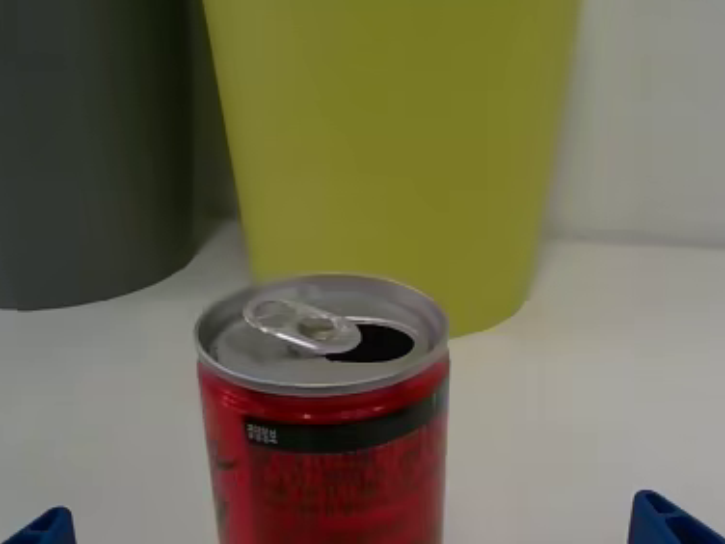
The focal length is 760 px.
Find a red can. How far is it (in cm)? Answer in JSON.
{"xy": [322, 514], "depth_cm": 14.3}
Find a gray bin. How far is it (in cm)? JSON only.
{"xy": [37, 58], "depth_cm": 35.8}
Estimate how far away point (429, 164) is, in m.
0.33
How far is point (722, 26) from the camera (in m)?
0.43
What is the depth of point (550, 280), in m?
0.44
